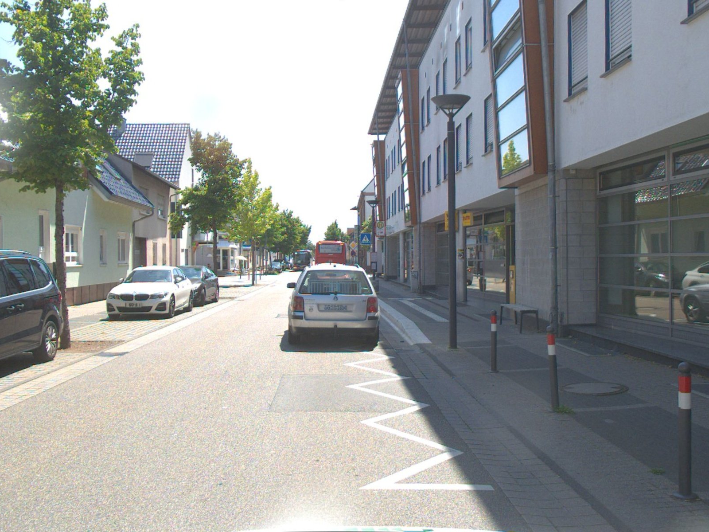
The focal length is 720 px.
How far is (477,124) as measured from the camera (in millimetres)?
20934

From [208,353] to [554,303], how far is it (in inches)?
255

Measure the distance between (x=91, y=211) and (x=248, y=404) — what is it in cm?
2260

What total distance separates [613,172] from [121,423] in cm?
1004

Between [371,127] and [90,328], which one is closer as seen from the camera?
[90,328]

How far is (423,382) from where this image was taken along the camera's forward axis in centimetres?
940

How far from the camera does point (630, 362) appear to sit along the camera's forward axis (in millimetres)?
10118

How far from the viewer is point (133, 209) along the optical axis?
107ft

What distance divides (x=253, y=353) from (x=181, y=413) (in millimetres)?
4775

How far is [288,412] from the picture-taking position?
24.3 ft

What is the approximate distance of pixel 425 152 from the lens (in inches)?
1257

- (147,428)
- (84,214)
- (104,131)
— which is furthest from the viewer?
(84,214)

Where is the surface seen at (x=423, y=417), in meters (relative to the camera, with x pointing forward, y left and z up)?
(7.38, -0.71, -1.48)

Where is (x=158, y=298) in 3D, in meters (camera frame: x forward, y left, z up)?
(20.02, 5.51, -0.86)

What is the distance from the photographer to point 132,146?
49340mm

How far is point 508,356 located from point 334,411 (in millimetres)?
4809

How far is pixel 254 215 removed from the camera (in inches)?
1947

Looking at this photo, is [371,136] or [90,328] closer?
[90,328]

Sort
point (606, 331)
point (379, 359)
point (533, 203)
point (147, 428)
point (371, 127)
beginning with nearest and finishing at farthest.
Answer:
1. point (147, 428)
2. point (379, 359)
3. point (606, 331)
4. point (533, 203)
5. point (371, 127)

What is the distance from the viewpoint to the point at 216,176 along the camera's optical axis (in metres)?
31.2

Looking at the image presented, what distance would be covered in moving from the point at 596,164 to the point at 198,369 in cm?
789

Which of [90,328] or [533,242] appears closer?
[533,242]

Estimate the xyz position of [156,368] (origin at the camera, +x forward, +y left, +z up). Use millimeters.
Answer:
(10655, 2972, -1460)
